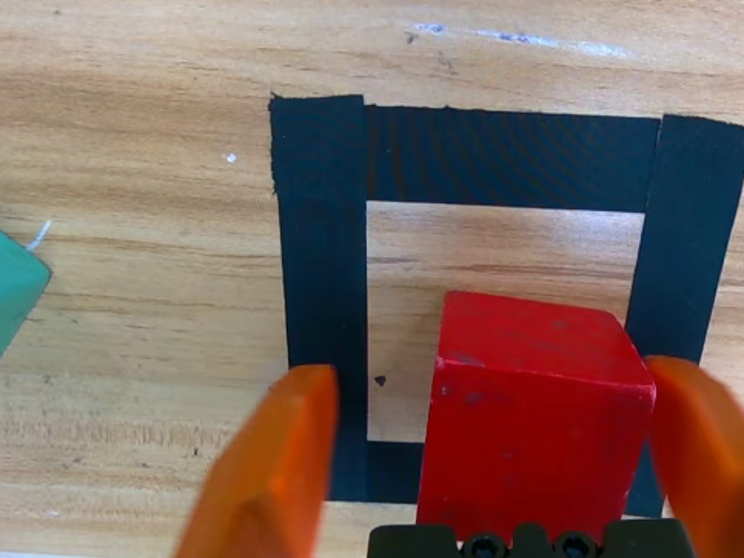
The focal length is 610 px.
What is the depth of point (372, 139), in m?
0.130
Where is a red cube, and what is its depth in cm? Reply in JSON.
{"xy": [536, 407], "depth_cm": 10.6}
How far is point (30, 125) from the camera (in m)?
0.131
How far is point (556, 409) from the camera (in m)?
0.106
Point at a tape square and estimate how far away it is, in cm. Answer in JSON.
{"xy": [507, 157], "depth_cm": 13.1}
